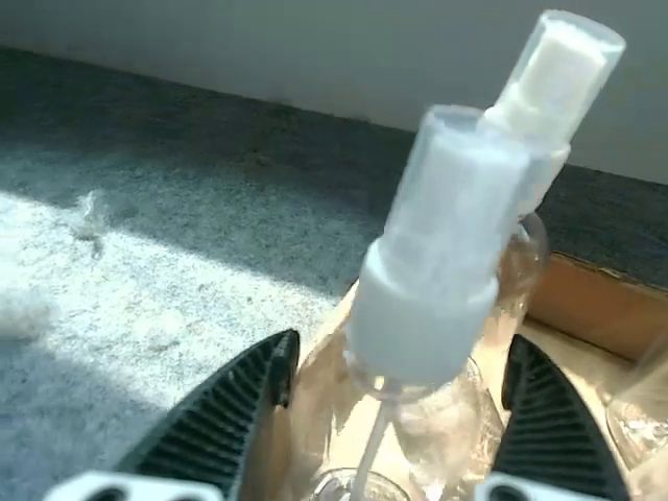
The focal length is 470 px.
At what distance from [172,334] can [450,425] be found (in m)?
0.128

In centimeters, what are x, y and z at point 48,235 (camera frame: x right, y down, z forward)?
(-16.5, -0.9, 26.3)

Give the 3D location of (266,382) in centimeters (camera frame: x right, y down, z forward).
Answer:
(-1.7, 2.8, 10.0)

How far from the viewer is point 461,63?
0.982 feet

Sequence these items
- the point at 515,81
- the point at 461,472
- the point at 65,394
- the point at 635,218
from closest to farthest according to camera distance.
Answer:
1. the point at 515,81
2. the point at 461,472
3. the point at 65,394
4. the point at 635,218

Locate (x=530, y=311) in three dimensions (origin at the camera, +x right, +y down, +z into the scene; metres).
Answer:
(0.085, 0.028, 0.216)

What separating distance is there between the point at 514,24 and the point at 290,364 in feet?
0.829

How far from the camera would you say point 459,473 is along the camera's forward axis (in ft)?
0.561

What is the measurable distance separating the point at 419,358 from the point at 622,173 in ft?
0.893

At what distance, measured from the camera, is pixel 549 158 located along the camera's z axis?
4.18 inches

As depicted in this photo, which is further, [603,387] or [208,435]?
[603,387]

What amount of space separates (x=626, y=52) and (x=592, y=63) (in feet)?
0.695

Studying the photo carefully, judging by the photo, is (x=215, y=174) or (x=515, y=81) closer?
(x=515, y=81)

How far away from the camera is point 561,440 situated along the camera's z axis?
92mm

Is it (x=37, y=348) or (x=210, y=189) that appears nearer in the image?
(x=37, y=348)

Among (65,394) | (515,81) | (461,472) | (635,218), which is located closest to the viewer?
(515,81)

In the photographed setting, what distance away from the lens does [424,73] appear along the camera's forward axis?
0.313 m

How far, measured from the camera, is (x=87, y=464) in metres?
0.174

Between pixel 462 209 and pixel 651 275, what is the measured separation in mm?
210

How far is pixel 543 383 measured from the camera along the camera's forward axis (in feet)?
0.355

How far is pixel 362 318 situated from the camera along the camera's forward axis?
102 millimetres

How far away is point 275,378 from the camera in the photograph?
104 mm

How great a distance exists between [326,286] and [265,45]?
0.205 metres
